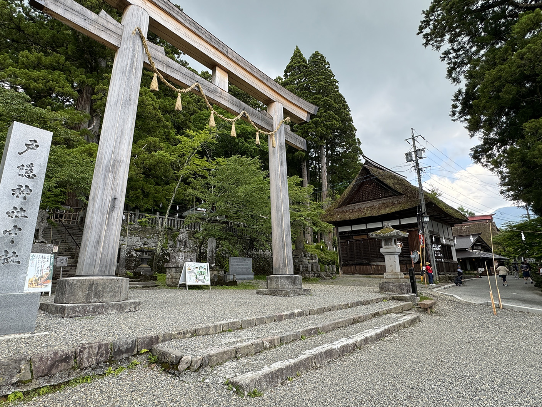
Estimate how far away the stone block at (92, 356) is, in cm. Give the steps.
Opposite edges: (75, 353), (110, 353)
Real size: about 27.2 cm
Size in the image = 110 - 75 = 35 px
Focal length: about 290 px
Depth = focal length * real size / size in the image = 290 * 27.2 / 35 = 225.4 cm
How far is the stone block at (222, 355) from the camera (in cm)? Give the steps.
Opposite edges: (207, 359), (235, 351)
Real size: about 25.9 cm
Size in the image = sqrt((235 - 207)^2 + (359 - 351)^2) = 29 px
Depth = focal length * real size / size in the image = 290 * 25.9 / 29 = 259.0 cm
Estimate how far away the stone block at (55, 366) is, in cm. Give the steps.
Opposite edges: (32, 367), (73, 356)
Real size: about 30.7 cm
Size in the image = sqrt((73 - 32)^2 + (367 - 356)^2) = 42 px
Depth = focal length * real size / size in the image = 290 * 30.7 / 42 = 212.0 cm
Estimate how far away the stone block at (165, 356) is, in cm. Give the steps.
Opposite edges: (151, 350), (180, 359)
Real size: about 25.9 cm
Size in the image = sqrt((180 - 151)^2 + (359 - 350)^2) = 30 px
Depth = focal length * real size / size in the image = 290 * 25.9 / 30 = 250.4 cm
